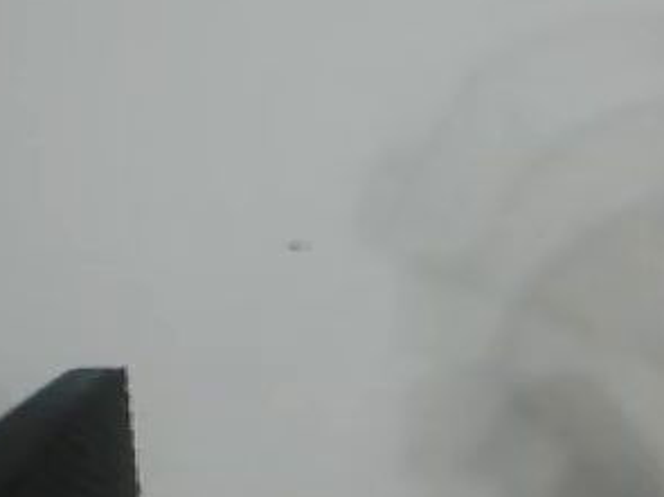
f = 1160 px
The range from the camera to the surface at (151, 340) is 21 centimetres.
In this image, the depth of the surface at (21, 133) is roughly 25 centimetres.
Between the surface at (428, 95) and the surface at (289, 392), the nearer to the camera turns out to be the surface at (289, 392).
